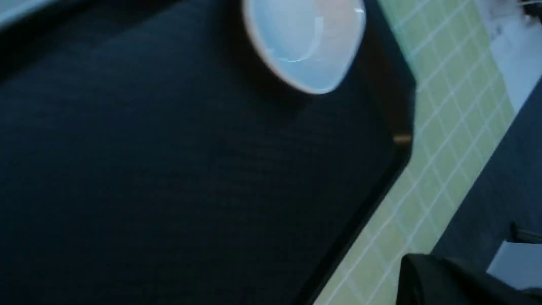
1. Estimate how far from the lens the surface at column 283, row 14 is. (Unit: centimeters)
about 37.6 cm
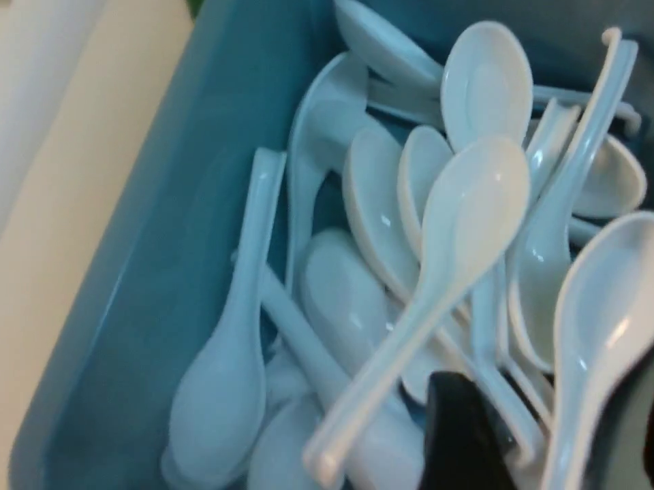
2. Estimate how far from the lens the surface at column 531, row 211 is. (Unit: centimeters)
about 21.8 cm
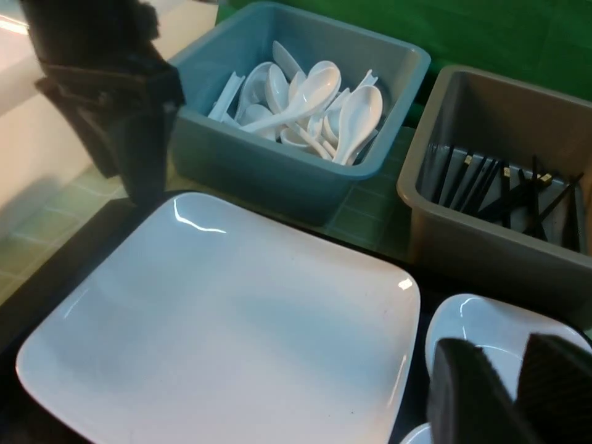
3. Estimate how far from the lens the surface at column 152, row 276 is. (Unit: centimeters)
about 43.4 cm
